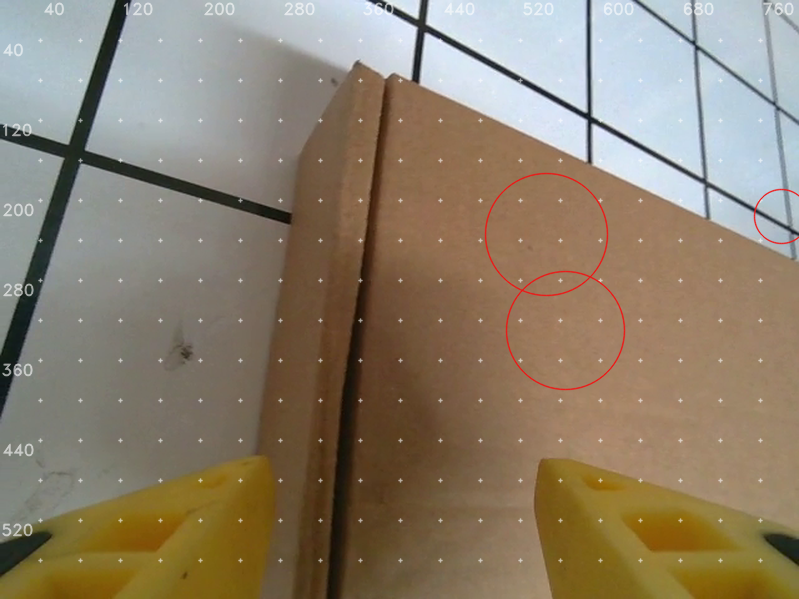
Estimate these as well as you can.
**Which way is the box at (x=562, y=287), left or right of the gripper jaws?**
right

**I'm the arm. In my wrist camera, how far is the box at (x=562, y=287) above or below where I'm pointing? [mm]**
up: 16

